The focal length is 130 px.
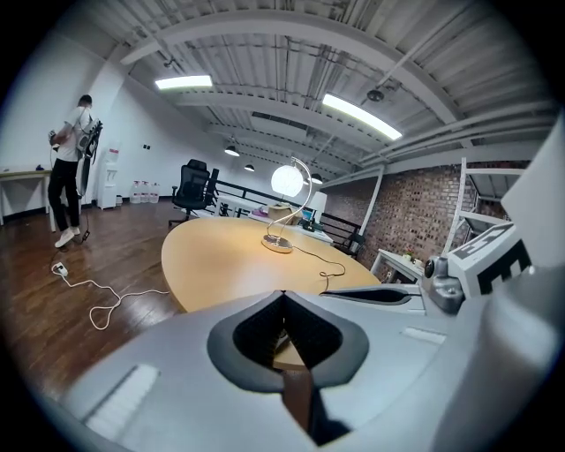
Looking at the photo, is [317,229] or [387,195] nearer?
[317,229]

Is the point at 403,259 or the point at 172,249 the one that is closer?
the point at 172,249

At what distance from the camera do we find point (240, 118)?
3.325 m

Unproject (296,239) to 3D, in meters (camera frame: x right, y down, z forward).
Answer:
(0.089, 0.094, 0.864)

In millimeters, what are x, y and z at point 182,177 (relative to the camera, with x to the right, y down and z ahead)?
(-1702, -823, 1877)

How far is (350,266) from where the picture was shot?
661 millimetres

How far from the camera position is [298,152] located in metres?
4.117

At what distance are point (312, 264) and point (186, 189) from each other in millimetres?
2399

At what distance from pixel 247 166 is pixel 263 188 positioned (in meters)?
1.059

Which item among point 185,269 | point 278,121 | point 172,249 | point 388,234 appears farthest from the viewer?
point 278,121

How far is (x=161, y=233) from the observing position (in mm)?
1604

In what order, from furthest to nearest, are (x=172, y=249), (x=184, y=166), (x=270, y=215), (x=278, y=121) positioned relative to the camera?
(x=278, y=121) > (x=184, y=166) > (x=270, y=215) > (x=172, y=249)

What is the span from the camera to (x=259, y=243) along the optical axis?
60.4 cm

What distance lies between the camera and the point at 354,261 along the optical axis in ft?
2.497

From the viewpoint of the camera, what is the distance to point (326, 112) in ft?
7.134

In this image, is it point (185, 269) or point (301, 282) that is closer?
point (185, 269)

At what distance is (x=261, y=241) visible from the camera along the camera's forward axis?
60.7 centimetres

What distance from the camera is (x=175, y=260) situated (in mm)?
280

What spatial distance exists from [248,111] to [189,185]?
8.448ft

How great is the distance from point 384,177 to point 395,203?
2.788 feet

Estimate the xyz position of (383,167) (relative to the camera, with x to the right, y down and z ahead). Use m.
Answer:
(2.366, -1.365, 2.539)

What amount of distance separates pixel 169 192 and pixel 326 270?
15.372 feet

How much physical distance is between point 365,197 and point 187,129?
5.514 meters
